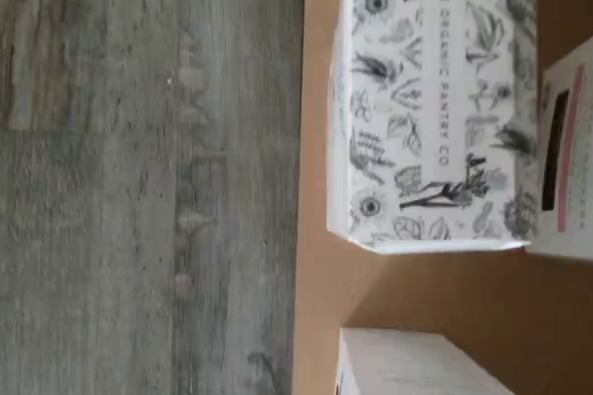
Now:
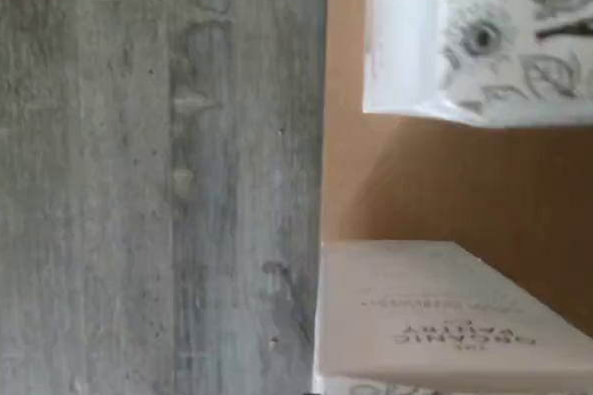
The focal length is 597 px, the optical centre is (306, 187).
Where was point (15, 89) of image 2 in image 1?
[50, 210]
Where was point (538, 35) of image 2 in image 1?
[400, 206]
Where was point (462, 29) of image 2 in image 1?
[359, 201]
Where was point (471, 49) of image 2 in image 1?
[364, 212]
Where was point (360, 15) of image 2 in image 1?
[324, 158]
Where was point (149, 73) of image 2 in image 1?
[160, 197]
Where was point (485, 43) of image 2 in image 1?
[372, 209]
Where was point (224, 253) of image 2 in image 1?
[215, 346]
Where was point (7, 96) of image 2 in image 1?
[43, 215]
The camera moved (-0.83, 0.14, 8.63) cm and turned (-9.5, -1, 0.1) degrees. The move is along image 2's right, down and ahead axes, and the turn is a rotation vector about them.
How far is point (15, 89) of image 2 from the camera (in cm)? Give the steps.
Same point in image 1: (50, 210)
Lens distortion: small
Without the rotation = (50, 210) rotated by (9.5, 1, -0.1) degrees = (60, 111)
Parallax in x = 60 - 15 = 45 px
Pixels from centre = 60 - 306 = -246 px
Depth = (focal length * move right - pixels from centre * move ahead) / parallax = (597 * (-0.83) - (-246) * 8.63) / 45 = (-495.51 - (-2122.98)) / 45 = 1627.47 / 45 = 36.2 cm
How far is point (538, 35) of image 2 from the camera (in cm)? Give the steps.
Same point in image 1: (400, 206)
Lens distortion: small
Without the rotation = (400, 206) rotated by (9.5, 1, -0.1) degrees = (412, 106)
Parallax in x = 412 - 538 = -126 px
Pixels from centre = 412 - 306 = 106 px
Depth = (focal length * move right - pixels from centre * move ahead) / parallax = (597 * (-0.83) - 106 * 8.63) / (-126) = (-495.51 - 914.78) / (-126) = -1410.29 / (-126) = 11.2 cm
